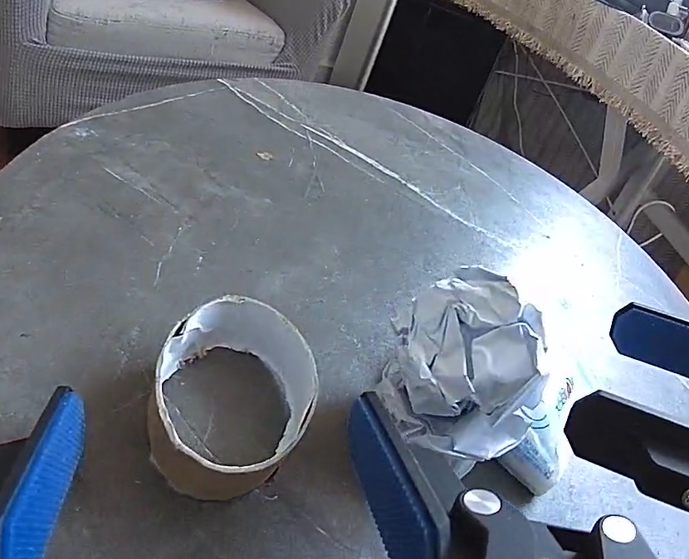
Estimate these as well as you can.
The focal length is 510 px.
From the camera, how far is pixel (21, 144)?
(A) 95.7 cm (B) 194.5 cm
(A) 95.7 cm

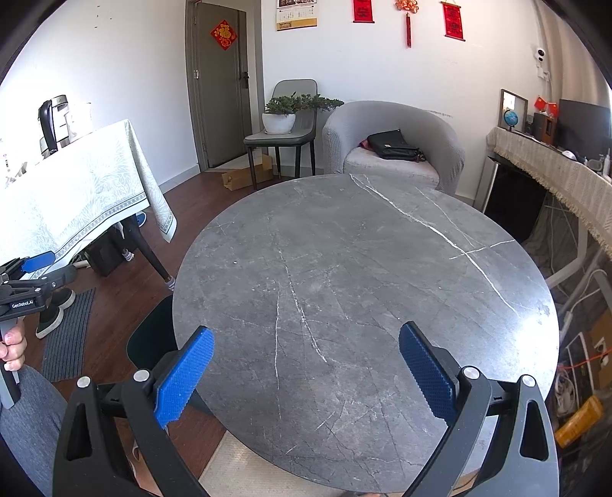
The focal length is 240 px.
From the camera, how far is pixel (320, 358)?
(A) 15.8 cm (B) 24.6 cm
(A) 15.8 cm

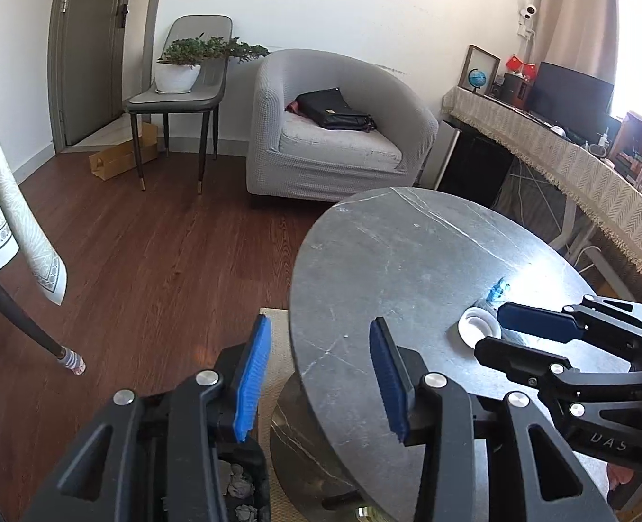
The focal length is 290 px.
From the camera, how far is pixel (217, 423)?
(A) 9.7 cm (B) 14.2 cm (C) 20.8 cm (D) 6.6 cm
(D) 6.6 cm

